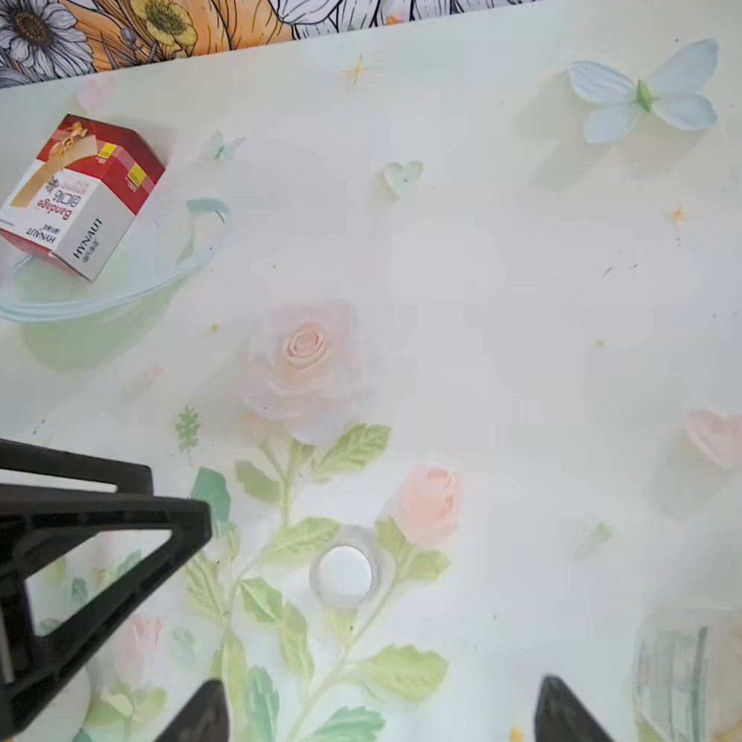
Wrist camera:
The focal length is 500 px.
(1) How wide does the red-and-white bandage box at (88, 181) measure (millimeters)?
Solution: Approximately 108 millimeters
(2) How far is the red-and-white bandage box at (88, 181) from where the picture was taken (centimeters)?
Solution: Approximately 45.4 centimeters
